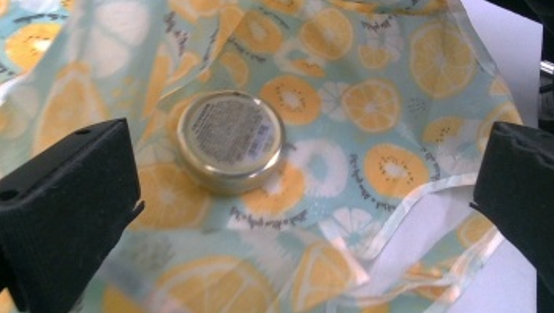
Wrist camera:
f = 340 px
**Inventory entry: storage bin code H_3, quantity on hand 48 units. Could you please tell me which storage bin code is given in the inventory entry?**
The storage bin code given in the entry is H_3.

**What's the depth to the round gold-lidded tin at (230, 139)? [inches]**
approx. 8in

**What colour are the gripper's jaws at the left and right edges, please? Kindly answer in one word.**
Black

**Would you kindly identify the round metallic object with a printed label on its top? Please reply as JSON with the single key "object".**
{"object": "tin"}

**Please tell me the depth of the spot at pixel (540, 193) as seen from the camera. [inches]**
approx. 3in

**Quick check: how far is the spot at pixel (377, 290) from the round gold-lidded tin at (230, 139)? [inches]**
approx. 5in

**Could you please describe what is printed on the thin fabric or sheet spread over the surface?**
It is printed with slices of fruit, along with some small dark lettering.

